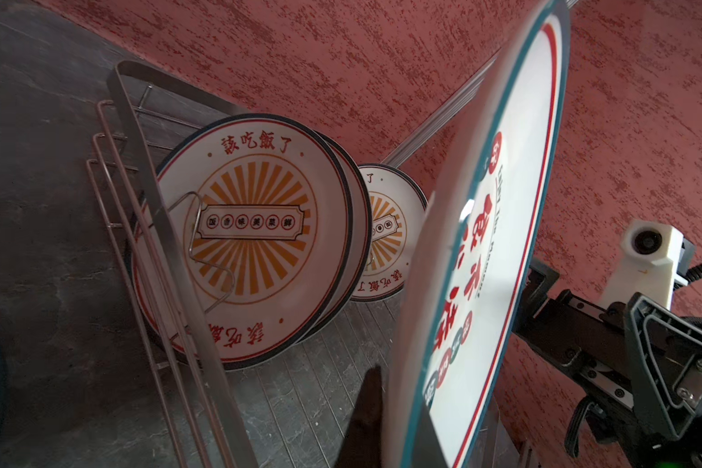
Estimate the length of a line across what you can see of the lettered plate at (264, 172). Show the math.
True size ~ 17.6 cm
Edges: (228, 118), (306, 332)
Apparent size = sqrt((306 - 228)**2 + (332 - 118)**2) = 228 px
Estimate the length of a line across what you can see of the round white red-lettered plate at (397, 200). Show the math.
True size ~ 17.0 cm
Edges: (386, 298), (393, 168)
Apparent size = sqrt((393 - 386)**2 + (298 - 168)**2) = 130 px
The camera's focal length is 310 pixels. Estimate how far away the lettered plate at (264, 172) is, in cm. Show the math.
Distance = focal length * true size / apparent size = 310 * 17.6 / 228 = 23.9 cm
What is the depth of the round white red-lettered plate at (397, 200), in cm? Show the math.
Distance = focal length * true size / apparent size = 310 * 17.0 / 130 = 40.5 cm
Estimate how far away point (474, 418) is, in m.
0.18
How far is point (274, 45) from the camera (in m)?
0.52
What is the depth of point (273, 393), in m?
0.28
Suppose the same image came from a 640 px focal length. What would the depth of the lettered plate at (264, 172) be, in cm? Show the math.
Distance = focal length * true size / apparent size = 640 * 17.6 / 228 = 49.4 cm
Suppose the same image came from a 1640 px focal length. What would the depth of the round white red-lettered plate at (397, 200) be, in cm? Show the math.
Distance = focal length * true size / apparent size = 1640 * 17.0 / 130 = 214.5 cm
